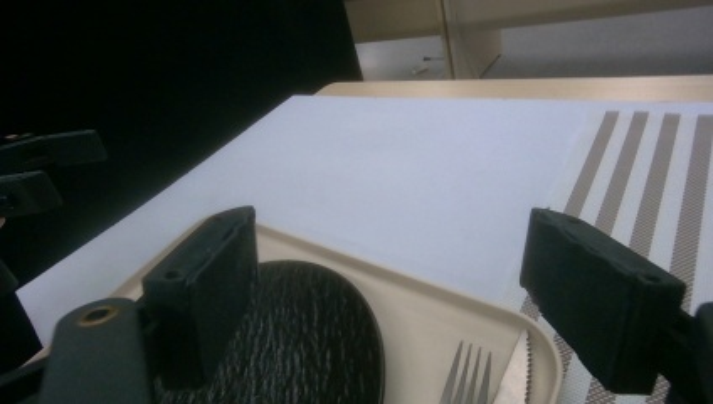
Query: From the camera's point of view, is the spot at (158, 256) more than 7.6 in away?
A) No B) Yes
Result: B
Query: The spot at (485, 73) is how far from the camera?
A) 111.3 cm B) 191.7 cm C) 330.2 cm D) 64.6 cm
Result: B
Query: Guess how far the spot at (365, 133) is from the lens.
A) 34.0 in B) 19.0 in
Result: B
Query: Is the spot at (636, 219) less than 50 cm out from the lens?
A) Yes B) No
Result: A
